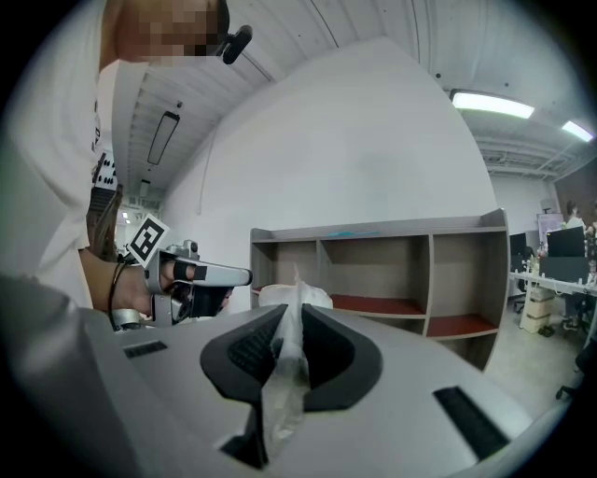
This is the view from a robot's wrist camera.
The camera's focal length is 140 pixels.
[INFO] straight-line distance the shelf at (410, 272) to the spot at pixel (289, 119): 1018 millimeters
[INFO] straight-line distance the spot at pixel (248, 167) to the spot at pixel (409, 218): 947 millimeters
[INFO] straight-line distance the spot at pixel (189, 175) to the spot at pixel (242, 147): 1316 millimeters
